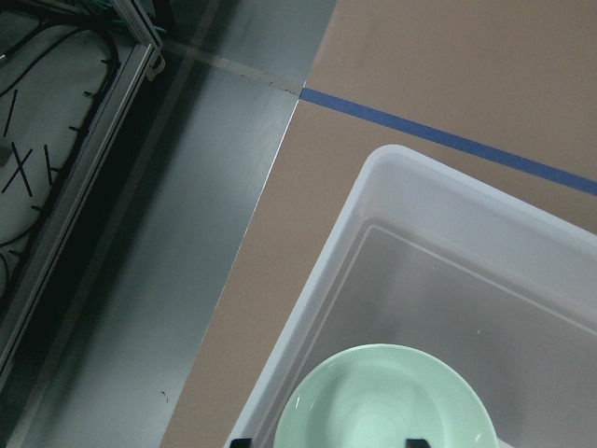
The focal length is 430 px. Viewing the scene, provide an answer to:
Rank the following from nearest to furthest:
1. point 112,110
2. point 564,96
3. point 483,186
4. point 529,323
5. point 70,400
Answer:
point 483,186
point 529,323
point 564,96
point 70,400
point 112,110

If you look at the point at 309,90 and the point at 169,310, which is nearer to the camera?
the point at 309,90

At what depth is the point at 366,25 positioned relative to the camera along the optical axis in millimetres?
328

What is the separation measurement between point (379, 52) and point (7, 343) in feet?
3.54

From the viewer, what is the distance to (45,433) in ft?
3.19

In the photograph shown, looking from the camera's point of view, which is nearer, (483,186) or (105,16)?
(483,186)

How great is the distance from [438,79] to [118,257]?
2.952 feet

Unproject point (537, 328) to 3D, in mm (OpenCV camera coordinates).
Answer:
(155, 66, 280)

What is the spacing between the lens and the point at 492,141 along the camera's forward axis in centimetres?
30.6

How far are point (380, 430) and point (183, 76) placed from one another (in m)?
1.02

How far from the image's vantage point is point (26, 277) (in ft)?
3.36

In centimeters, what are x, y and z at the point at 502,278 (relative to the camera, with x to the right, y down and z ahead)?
(13.5, 3.5, 28.8)

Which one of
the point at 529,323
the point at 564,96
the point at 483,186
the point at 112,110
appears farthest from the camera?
the point at 112,110

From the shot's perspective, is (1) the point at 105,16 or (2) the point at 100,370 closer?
(2) the point at 100,370

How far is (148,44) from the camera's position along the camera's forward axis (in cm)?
107.7

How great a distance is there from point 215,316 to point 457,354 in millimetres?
160

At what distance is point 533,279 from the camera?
0.28 metres

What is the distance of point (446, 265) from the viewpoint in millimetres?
291

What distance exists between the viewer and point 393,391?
276mm

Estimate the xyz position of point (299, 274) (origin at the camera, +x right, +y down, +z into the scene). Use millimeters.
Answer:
(1, 33, 294)

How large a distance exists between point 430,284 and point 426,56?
0.17 metres

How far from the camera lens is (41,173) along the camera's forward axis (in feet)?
3.48

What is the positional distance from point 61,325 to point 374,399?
955 millimetres
